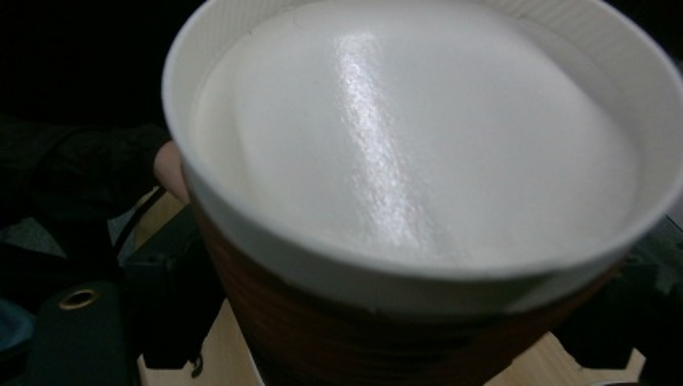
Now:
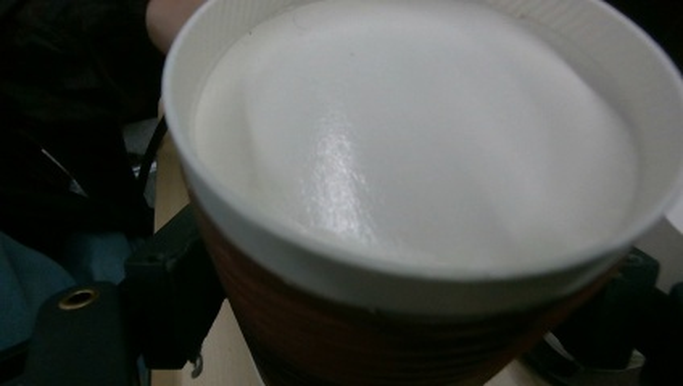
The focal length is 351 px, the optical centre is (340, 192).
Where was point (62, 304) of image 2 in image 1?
on the gripper
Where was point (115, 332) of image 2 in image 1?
on the gripper
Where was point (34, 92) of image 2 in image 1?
[50, 196]
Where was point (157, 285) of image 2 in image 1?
on the gripper
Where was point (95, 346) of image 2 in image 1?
on the gripper
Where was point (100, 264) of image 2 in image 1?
hidden
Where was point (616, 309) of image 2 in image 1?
on the gripper
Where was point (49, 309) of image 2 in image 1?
on the gripper
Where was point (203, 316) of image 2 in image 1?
on the gripper
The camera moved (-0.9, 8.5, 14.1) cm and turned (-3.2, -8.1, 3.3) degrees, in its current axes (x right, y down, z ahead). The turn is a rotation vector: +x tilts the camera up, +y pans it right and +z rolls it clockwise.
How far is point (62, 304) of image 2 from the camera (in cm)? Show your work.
In image 1: it moves with the camera, so can't triangulate
Depth by eye ≈ 5.9 cm
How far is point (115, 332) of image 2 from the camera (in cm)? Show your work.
In image 1: it moves with the camera, so can't triangulate
Depth by eye ≈ 5.4 cm
